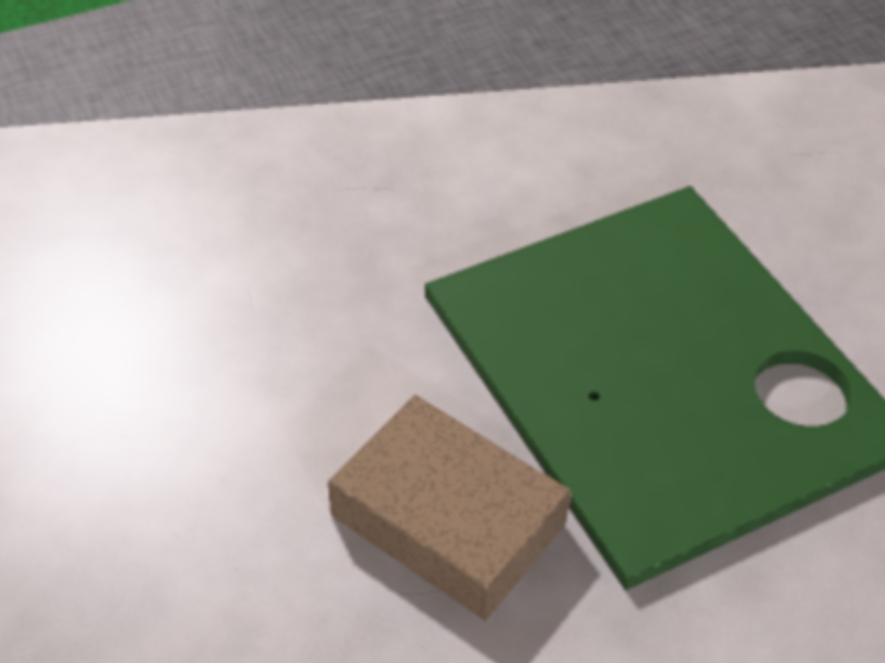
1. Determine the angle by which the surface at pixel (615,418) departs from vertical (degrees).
90 degrees.
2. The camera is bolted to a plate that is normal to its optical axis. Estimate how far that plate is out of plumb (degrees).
49 degrees.
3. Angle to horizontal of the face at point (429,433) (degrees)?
0 degrees.
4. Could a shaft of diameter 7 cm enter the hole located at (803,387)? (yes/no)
No.
